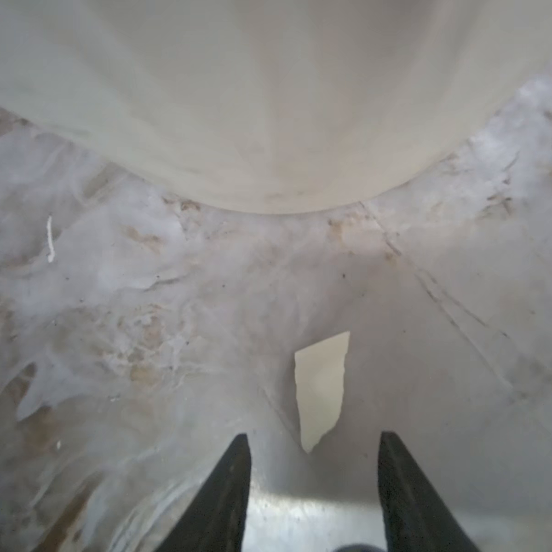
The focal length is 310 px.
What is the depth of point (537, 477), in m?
0.108
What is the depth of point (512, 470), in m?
0.108
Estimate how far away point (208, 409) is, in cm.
11.7
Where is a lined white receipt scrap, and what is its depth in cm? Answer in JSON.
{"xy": [318, 359], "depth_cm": 11.6}
